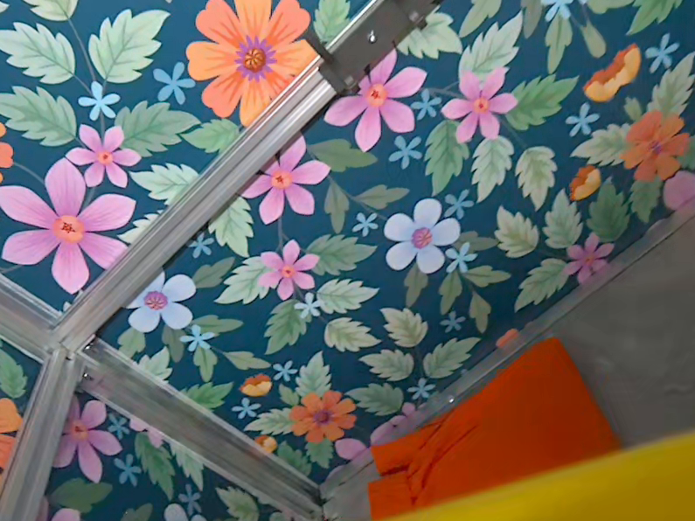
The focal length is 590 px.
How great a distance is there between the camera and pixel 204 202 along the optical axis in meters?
0.563

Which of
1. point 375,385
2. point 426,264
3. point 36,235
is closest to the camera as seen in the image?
point 36,235

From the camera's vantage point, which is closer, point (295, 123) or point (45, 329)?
point (295, 123)

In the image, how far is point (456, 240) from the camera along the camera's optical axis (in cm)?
67.5

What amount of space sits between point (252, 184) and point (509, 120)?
273mm

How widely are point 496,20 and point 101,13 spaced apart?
1.170ft

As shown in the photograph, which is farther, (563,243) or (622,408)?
(563,243)

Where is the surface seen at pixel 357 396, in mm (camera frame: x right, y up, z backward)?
(9, -164, -768)

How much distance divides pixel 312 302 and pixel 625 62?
407 millimetres

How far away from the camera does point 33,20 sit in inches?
18.50

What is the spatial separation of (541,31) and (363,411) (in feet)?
1.574

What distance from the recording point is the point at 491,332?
29.52 inches

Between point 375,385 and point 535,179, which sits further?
point 375,385

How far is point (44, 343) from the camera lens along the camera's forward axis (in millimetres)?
607

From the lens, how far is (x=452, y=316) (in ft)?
2.387

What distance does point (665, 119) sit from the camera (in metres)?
0.640

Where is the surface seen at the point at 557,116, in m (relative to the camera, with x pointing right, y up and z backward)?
(0.218, 0.142, -0.618)

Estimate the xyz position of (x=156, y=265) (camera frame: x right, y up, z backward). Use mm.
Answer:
(-195, -4, -587)

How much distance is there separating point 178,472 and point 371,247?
1.104 feet

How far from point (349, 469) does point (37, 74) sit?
59.5cm

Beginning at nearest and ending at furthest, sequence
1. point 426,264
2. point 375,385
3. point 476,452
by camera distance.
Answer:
point 476,452 → point 426,264 → point 375,385

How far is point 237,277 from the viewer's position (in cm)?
64.4

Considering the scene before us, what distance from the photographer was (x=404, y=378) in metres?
0.765
